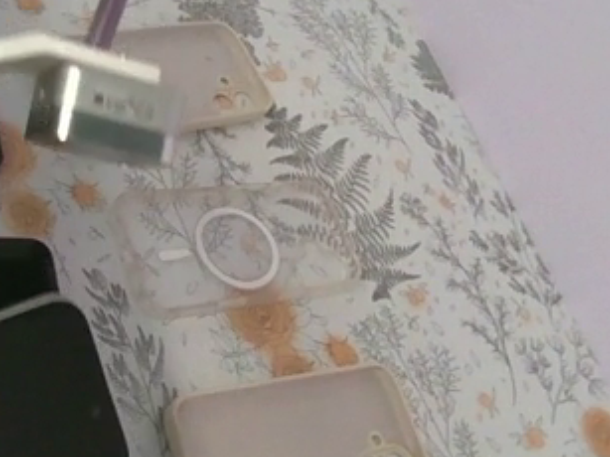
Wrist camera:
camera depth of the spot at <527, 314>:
61.5 cm
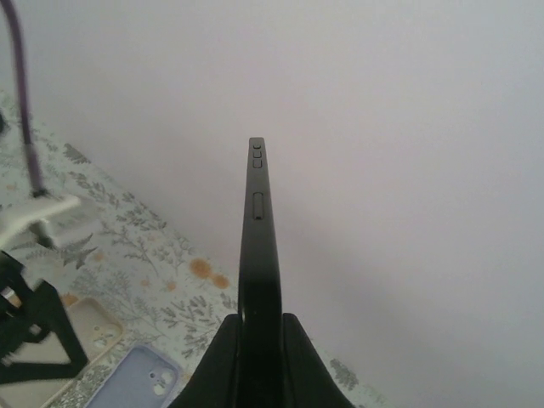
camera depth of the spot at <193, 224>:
62.8 cm
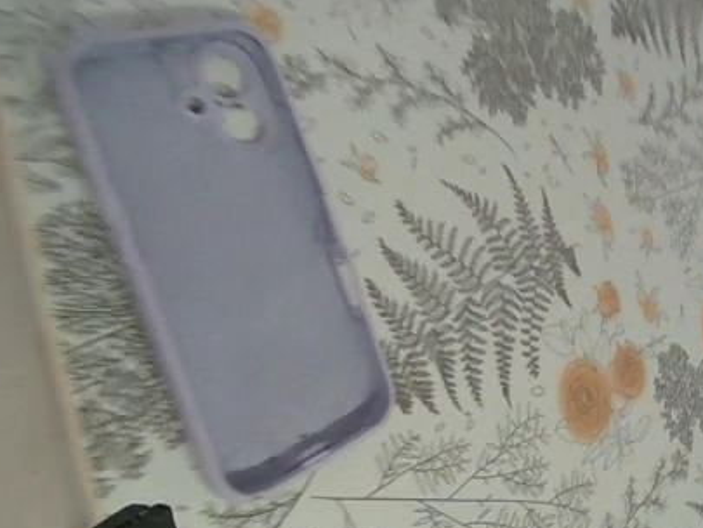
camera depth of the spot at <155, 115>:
25.4 cm
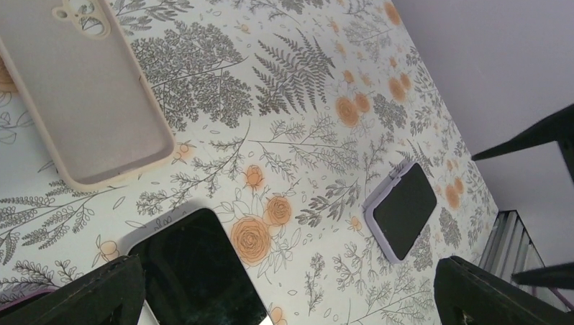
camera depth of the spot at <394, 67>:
51.2 cm
